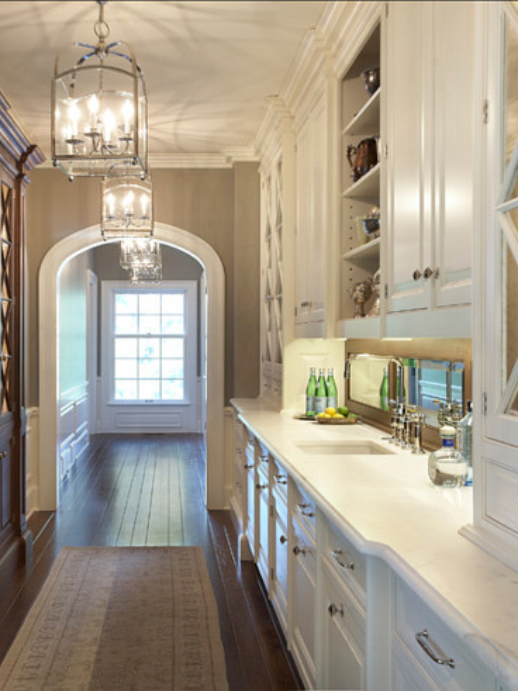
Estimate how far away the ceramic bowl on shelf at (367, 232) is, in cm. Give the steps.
Endpoints: (364, 216), (364, 244)
True size ≈ 13.2 cm
Size in the image = 244 − 216 = 28 px
Focal length ≈ 680 px
Depth = focal length × true size ÷ size in the image = 680 × 13.2 ÷ 28 = 320.6 cm
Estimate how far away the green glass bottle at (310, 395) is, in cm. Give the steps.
Endpoints: (312, 367), (309, 417)
True size ≈ 31.1 cm
Size in the image = √((312 − 309)² + (417 − 367)²) = 50 px
Depth = focal length × true size ÷ size in the image = 680 × 31.1 ÷ 50 = 423.0 cm
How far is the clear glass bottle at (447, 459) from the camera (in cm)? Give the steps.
Endpoints: (447, 424), (447, 486)
True size ≈ 19.7 cm
Size in the image = 486 − 424 = 62 px
Depth = focal length × true size ÷ size in the image = 680 × 19.7 ÷ 62 = 216.1 cm
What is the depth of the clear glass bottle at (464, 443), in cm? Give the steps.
Endpoints: (468, 400), (467, 485)
True size ≈ 28.0 cm
Size in the image = √((468 − 467)² + (485 − 400)²) = 85 px
Depth = focal length × true size ÷ size in the image = 680 × 28.0 ÷ 85 = 224.0 cm
